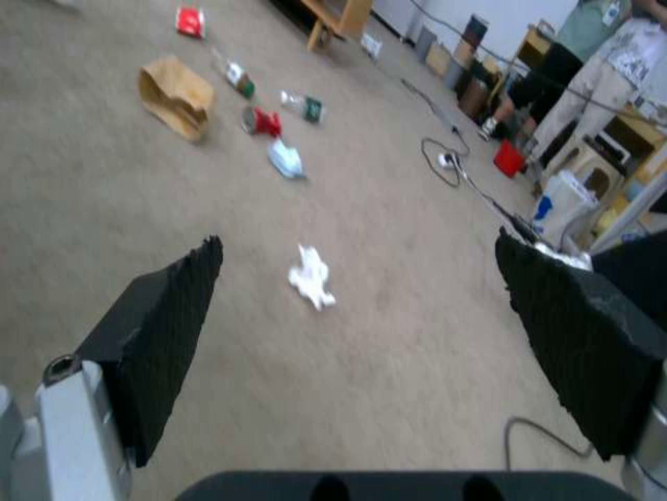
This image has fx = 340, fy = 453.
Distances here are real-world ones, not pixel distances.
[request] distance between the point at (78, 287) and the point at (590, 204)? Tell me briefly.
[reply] Straight line: 222 cm.
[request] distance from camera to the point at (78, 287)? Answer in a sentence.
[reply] Its depth is about 49 cm.
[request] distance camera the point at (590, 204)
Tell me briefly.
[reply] Roughly 182 cm from the viewpoint.
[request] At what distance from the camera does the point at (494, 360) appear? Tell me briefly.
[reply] Estimated at 94 cm.
